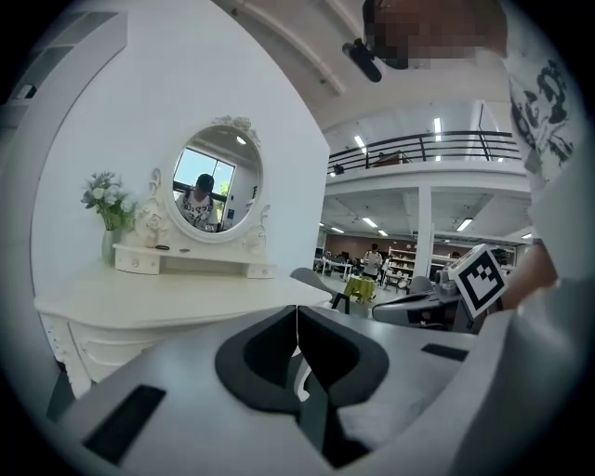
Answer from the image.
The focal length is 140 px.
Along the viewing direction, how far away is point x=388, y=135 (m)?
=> 3.41
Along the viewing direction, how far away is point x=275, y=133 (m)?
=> 0.79
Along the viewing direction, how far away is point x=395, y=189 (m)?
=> 2.26
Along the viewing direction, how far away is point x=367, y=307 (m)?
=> 2.57
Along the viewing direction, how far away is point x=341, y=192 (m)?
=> 2.97
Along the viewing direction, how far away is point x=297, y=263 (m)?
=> 1.07
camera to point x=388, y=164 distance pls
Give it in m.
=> 2.45
